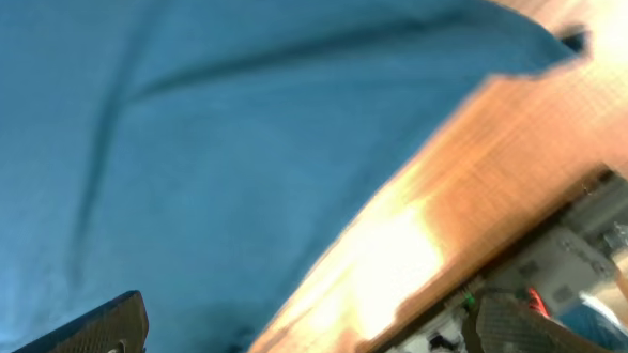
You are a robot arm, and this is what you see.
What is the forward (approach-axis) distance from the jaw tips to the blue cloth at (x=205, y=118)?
22 cm
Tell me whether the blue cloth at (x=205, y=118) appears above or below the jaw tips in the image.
above
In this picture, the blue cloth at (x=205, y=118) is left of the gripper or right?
left
